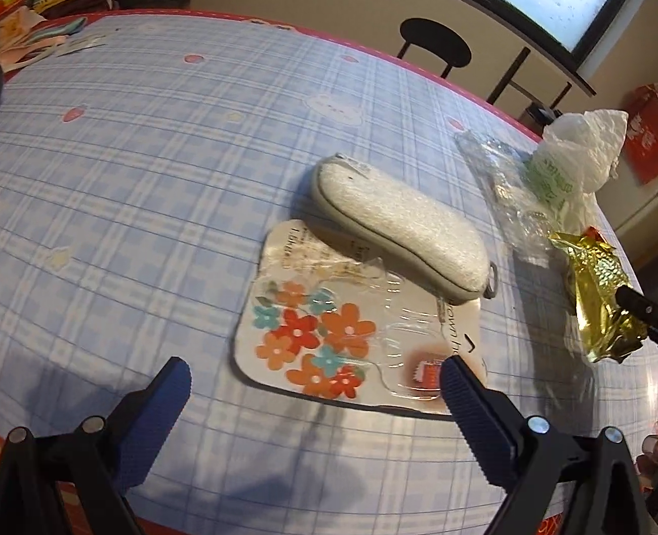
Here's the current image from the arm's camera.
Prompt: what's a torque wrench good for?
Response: it lets you tighten a bolt or nut to a set torque.

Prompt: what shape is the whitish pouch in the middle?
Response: long with rounded ends

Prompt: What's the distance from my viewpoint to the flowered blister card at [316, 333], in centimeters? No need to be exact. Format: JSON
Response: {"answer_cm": 17}

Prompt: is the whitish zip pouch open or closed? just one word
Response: closed

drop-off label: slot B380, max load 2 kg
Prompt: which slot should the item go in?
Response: it should go in slot B380.

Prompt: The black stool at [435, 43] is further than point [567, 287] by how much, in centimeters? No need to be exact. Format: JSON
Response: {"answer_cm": 48}

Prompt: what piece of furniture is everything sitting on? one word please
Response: table

